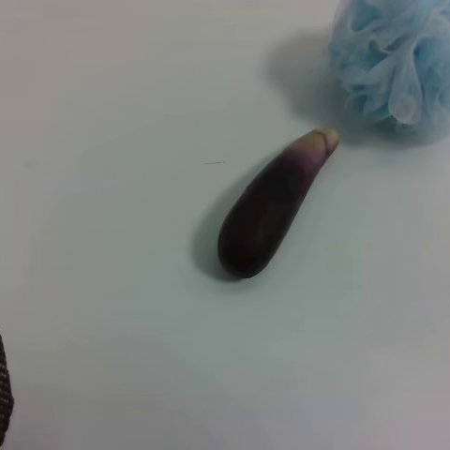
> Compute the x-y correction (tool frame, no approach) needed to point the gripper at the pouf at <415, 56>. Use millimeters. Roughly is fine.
right 134, up 20
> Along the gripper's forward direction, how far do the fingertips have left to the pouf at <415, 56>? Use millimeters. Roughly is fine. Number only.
320
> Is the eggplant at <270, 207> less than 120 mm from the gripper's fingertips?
No.
